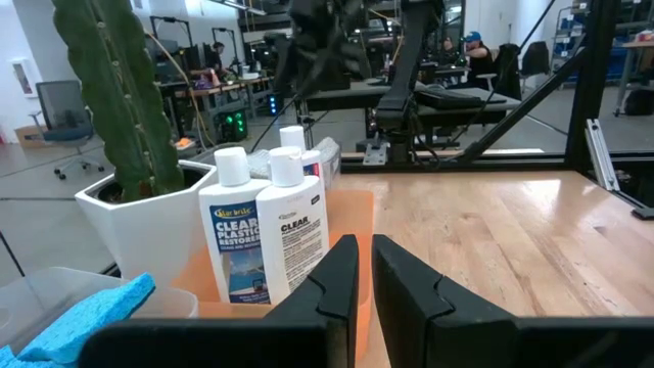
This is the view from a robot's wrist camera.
1. What depth does the camera see the point at (125, 273) at in millimetres? A rough figure will do.
342
2. What's the camera's distance to the point at (413, 80) in millimetres? A rough figure will do.
707
3. From where the camera sits, does the point at (202, 52) lie nearer than the point at (496, 221)?
Nope
4. Could you estimate how far the point at (283, 248) is from the camera in millimetres? A rough figure will do.
274
